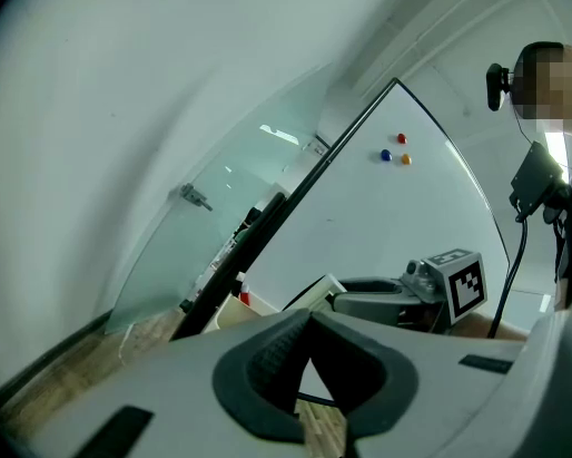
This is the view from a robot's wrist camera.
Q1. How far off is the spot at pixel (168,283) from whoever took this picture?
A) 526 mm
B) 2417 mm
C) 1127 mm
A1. C

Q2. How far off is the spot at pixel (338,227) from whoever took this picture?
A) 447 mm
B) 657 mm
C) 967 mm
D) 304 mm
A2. D

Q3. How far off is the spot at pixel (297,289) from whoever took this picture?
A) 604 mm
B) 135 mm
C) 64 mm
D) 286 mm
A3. D

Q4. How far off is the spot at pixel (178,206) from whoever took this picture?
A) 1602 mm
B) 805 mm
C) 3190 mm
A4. B

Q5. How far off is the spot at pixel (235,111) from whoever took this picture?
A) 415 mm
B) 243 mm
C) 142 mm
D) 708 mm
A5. D

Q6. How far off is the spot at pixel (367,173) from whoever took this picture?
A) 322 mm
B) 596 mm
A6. A

